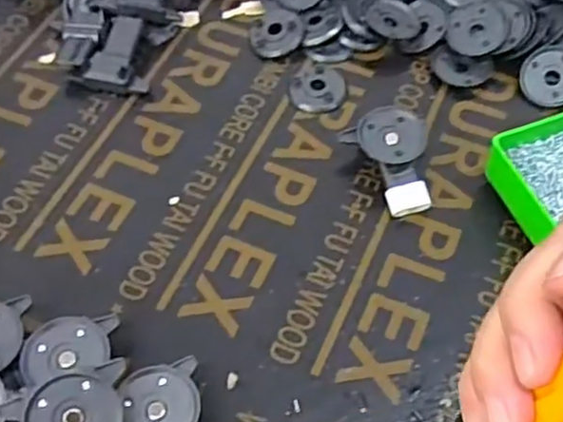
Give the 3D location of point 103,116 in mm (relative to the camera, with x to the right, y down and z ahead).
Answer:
(-122, -64, 468)

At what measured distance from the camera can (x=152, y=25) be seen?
50.3cm

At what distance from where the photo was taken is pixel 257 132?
458 millimetres

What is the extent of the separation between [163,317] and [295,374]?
0.276ft

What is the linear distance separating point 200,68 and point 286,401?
0.257 metres

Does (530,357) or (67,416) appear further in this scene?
(67,416)

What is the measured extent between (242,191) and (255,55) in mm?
123

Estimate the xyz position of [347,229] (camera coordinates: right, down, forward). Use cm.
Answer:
(4.1, 1.2, 41.2)

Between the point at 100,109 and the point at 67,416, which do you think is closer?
the point at 67,416

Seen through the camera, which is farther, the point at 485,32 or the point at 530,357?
the point at 485,32

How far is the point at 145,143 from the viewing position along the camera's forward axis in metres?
0.455

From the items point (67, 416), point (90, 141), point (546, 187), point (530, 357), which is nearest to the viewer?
point (530, 357)

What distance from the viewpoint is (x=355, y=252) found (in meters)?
0.403

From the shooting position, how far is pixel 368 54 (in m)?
0.496

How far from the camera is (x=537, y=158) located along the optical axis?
1.342 feet

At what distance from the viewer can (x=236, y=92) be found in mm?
479

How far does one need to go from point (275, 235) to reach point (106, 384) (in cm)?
14.1

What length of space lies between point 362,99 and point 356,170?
0.064 metres

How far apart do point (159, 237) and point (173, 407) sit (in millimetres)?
120

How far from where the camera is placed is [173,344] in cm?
37.4

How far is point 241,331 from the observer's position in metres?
0.378

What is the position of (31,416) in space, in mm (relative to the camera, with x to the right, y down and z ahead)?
(-114, 94, 303)

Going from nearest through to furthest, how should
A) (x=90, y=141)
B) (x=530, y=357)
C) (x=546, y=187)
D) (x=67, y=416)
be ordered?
1. (x=530, y=357)
2. (x=67, y=416)
3. (x=546, y=187)
4. (x=90, y=141)
